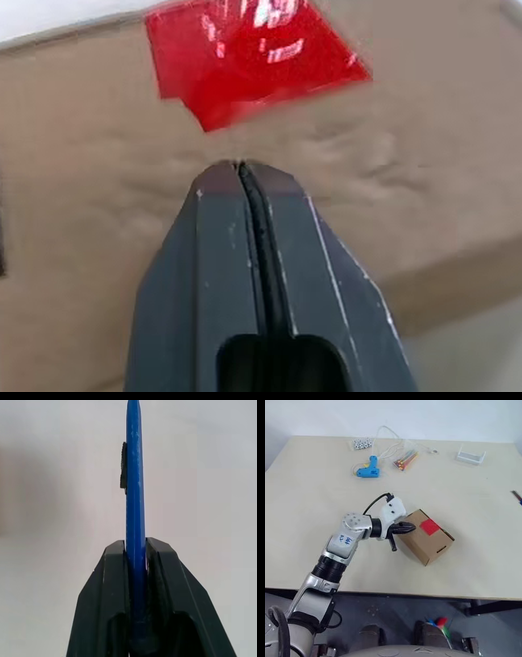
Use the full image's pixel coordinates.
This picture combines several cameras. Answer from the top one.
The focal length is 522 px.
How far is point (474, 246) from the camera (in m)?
0.093
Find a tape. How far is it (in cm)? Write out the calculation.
Pixel: (251, 56)
Edge pixels: (158, 77), (328, 21)
Size in pixels = √((328 − 158)² + (77 − 21)²) = 179 px
True size ≈ 4.7 cm
Distance from the camera = focal length × true size / size in pixels = 522 × 4.7 / 179 = 13.7 cm
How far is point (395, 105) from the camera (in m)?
0.116
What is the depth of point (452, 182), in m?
0.101
